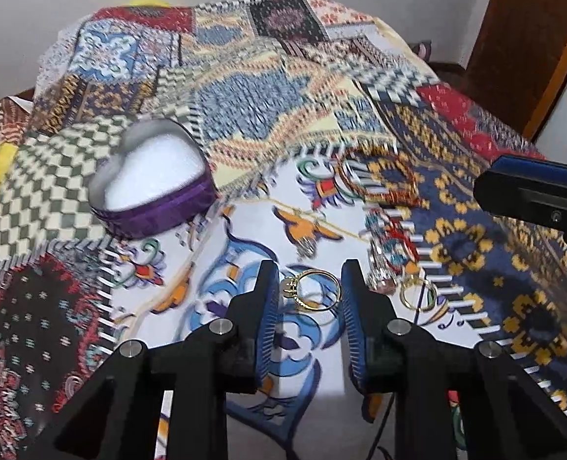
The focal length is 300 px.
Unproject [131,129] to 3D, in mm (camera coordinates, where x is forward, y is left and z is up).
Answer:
(229, 134, 83)

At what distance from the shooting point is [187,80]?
392mm

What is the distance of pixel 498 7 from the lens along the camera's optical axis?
1.16m

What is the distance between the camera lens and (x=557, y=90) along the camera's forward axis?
0.68 m

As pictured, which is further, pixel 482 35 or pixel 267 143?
pixel 482 35

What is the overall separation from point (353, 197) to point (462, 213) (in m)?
0.07

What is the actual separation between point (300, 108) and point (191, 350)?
23.5 centimetres

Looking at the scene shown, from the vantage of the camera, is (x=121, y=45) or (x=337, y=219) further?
(x=121, y=45)

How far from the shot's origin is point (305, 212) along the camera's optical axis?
6.99 inches

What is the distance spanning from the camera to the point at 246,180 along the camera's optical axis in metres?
0.22

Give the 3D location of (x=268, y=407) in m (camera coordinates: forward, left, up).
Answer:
(0.109, 0.008, -0.073)

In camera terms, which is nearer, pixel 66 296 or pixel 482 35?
pixel 66 296

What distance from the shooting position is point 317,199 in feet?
0.60

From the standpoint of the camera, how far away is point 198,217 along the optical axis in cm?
21.8

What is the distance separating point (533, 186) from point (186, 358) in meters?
0.13

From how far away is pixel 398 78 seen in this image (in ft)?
1.10

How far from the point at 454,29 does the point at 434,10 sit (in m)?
0.27
